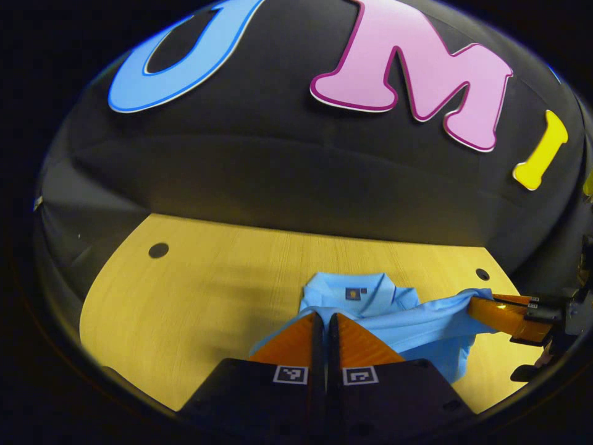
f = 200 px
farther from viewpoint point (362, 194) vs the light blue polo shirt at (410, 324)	Point (362, 194).
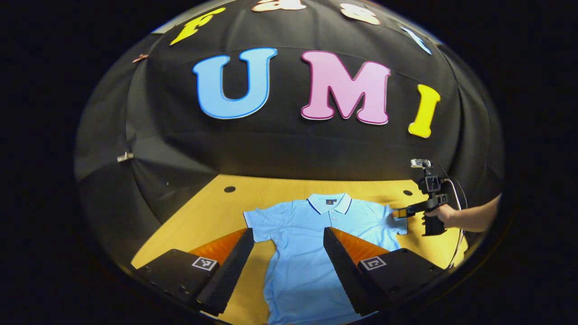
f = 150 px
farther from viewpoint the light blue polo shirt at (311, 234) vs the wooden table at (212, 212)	The wooden table.
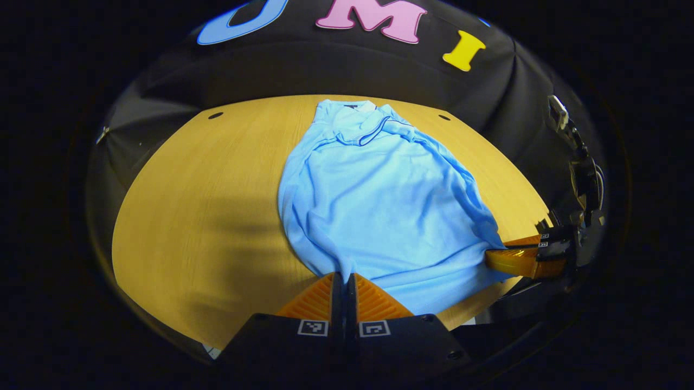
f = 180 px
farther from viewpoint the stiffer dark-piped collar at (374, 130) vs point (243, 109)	Point (243, 109).
